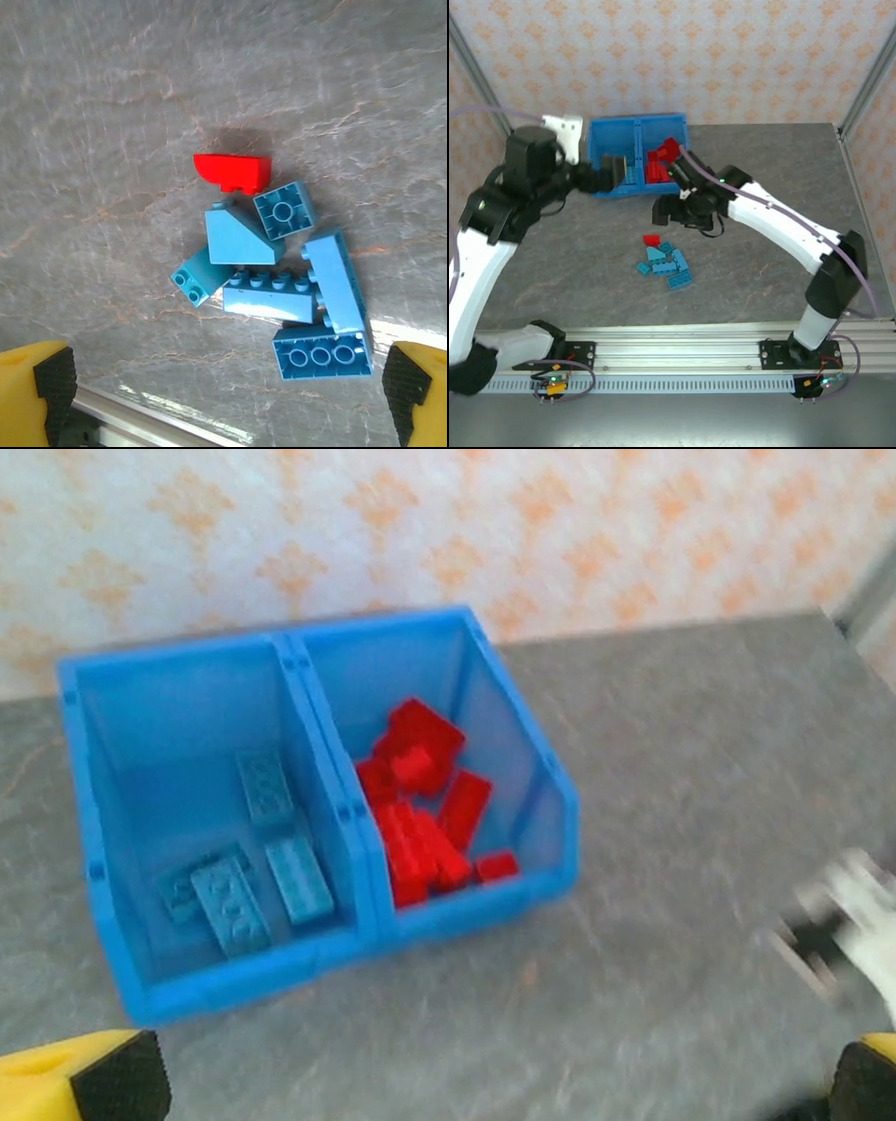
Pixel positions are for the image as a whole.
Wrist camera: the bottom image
the blue bin near (336, 949) forward distance from tips along the gripper's axis ... 28.9 cm
lateral correction for the blue bin near (336, 949) ... left 10.6 cm
